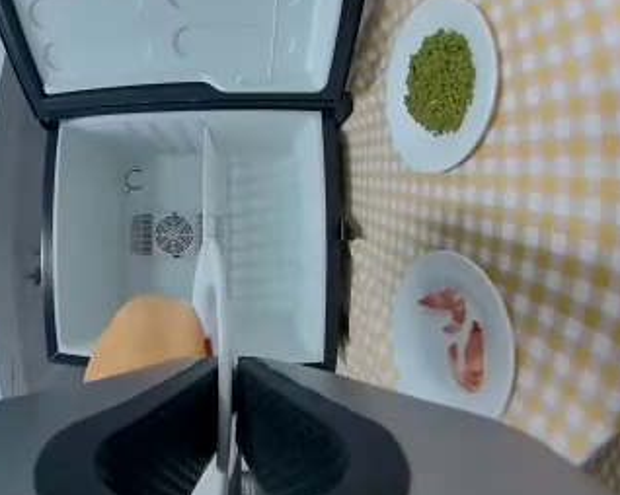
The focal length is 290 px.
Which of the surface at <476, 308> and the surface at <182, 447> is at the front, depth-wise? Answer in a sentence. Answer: Of the surface at <476, 308> and the surface at <182, 447>, the shallower in depth is the surface at <182, 447>.
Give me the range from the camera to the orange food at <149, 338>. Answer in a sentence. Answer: From the viewpoint of this photo, the orange food at <149, 338> is 12.3 cm away.
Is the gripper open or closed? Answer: The gripper is closed on something.
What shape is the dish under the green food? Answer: The dish is round.
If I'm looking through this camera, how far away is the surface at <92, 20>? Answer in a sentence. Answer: The image puts the surface at <92, 20> at a depth of 22.3 cm.
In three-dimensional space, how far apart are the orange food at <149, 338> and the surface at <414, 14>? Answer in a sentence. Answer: The distance from the orange food at <149, 338> to the surface at <414, 14> is 34.2 cm.
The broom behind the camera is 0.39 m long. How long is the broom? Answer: The broom is 0.39 m long.
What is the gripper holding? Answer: A thin white object, seen edge-on
